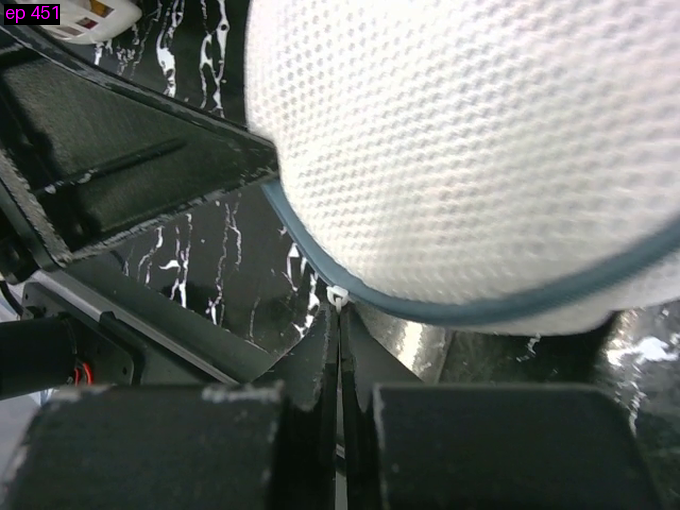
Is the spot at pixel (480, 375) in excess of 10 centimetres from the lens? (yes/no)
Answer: Yes.
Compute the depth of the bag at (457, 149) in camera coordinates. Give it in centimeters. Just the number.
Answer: 10.1
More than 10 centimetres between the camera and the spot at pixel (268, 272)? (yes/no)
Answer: Yes.
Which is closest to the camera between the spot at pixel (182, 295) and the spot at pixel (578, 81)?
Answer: spot at pixel (578, 81)
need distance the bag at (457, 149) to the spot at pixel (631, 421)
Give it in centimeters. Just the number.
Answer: 14.1
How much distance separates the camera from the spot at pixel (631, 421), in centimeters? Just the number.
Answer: 16.4
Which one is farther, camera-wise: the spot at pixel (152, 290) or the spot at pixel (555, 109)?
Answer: spot at pixel (152, 290)
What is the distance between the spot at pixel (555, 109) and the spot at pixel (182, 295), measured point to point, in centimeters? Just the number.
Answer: 28.1
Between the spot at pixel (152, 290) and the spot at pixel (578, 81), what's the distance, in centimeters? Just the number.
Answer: 32.2
